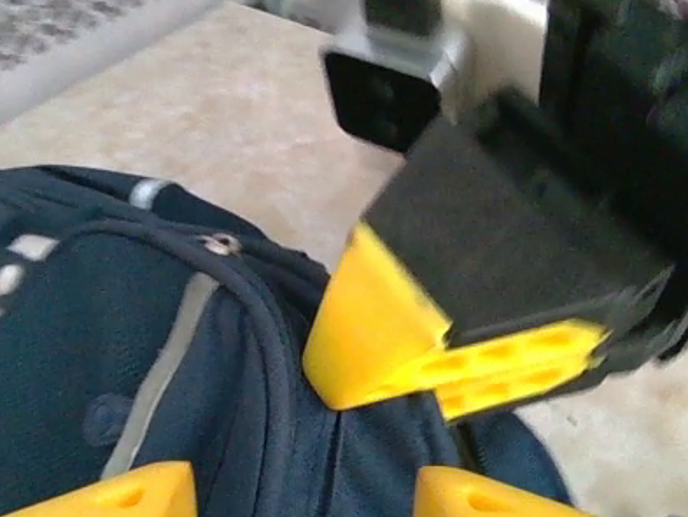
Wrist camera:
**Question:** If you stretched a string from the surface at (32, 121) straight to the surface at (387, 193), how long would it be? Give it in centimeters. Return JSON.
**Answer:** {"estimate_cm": 49.8}

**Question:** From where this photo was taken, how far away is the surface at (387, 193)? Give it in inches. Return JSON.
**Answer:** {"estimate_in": 6.1}

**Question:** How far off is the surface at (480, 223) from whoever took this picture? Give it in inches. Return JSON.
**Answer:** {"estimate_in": 5.8}

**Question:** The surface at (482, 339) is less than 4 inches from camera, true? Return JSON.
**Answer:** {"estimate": false}

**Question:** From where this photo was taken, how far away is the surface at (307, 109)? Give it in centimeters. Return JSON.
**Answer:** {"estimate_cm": 60.9}

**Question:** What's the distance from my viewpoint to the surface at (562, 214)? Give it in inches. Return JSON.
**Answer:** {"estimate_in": 6.0}

